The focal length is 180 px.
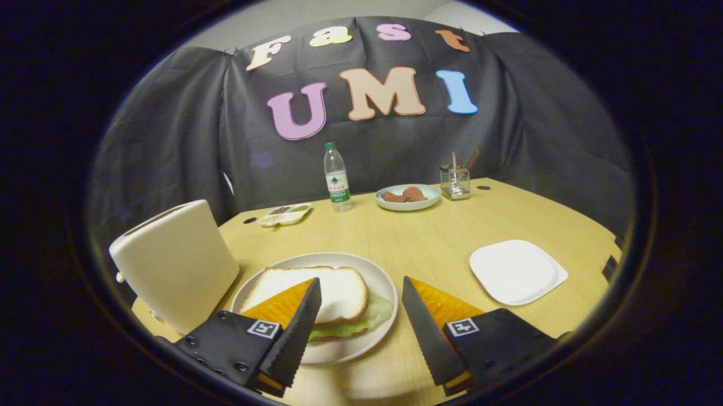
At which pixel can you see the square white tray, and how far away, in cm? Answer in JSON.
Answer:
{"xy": [517, 270], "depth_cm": 18.8}

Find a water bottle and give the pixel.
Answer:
[336,177]

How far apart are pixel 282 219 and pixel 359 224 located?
253 mm

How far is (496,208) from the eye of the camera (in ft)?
1.408

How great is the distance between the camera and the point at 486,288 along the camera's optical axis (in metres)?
0.182

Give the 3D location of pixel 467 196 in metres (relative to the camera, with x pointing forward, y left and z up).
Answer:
(0.527, -0.321, 0.050)

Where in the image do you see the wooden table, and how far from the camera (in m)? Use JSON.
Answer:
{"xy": [429, 242], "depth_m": 0.344}

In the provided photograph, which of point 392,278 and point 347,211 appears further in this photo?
point 347,211

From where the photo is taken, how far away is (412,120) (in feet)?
2.464

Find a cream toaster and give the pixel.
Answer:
(178,261)

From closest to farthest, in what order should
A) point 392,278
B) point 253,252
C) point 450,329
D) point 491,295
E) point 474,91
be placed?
point 450,329, point 491,295, point 392,278, point 253,252, point 474,91

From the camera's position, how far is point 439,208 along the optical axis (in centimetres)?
49.4

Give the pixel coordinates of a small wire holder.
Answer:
(454, 180)

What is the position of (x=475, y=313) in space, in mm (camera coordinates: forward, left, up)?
(79, -65, -71)

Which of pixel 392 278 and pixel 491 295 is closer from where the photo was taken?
pixel 491 295

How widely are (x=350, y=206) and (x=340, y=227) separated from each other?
0.140 metres

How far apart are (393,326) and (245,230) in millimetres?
557

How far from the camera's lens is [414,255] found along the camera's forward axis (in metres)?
0.311

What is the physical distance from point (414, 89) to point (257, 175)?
3.022 feet

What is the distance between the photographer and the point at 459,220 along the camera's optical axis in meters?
0.408

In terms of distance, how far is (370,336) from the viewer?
14.0 cm

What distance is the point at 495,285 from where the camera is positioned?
0.182 meters

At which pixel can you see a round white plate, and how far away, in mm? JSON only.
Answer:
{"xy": [377, 276], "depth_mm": 228}
